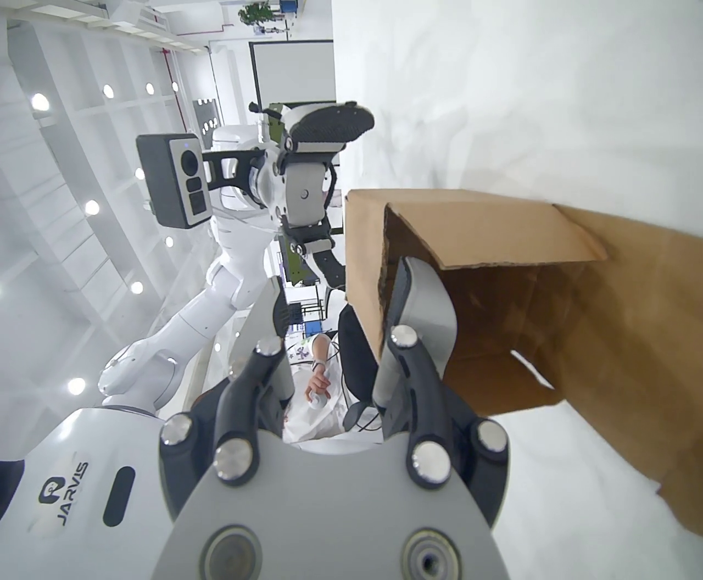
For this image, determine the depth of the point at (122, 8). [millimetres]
around 3273 mm

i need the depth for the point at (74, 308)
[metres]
around 3.823 m

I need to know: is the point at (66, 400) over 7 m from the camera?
no

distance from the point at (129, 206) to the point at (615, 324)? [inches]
around 242.2 in

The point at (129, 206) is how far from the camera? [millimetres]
around 4569 mm

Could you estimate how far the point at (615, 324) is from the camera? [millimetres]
around 90 mm

